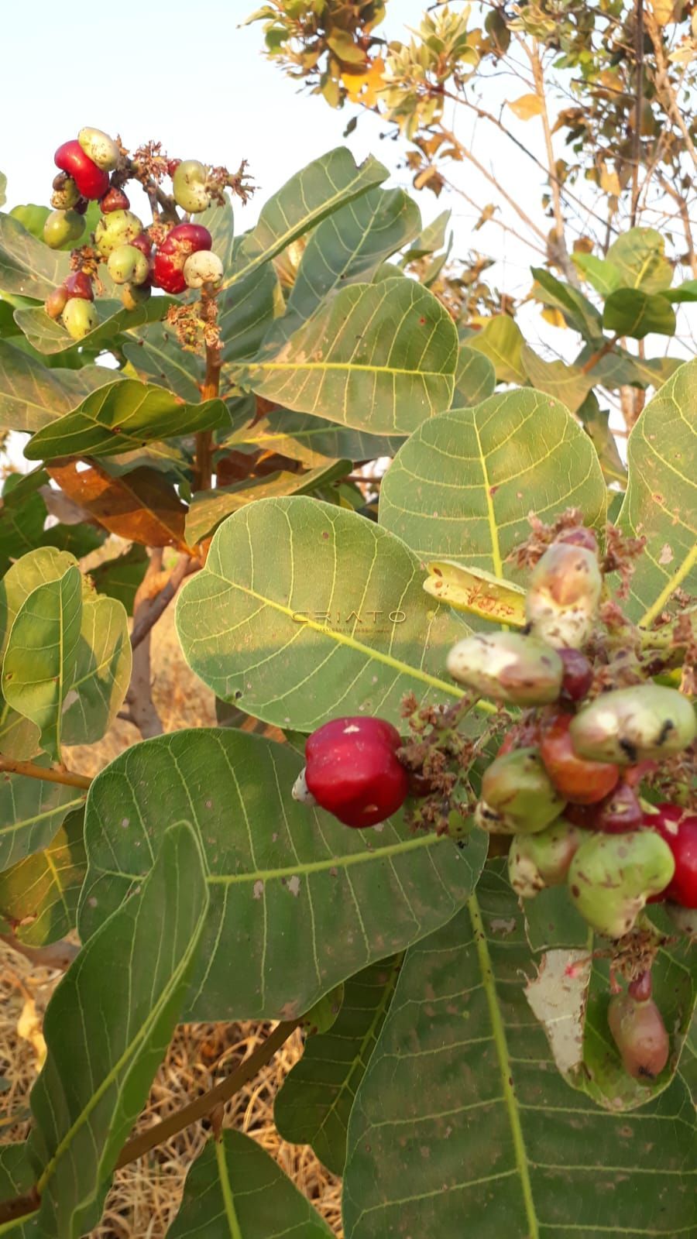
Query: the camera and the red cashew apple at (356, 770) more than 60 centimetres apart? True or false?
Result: False
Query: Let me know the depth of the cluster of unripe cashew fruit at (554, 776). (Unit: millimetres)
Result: Around 379 millimetres
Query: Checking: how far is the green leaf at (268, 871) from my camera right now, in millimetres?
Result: Around 512 millimetres
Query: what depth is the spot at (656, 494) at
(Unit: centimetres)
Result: Around 55.2 centimetres
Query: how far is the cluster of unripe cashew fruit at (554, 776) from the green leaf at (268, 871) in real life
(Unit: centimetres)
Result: Around 16.2 centimetres
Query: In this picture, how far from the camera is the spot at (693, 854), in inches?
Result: Around 15.9 inches
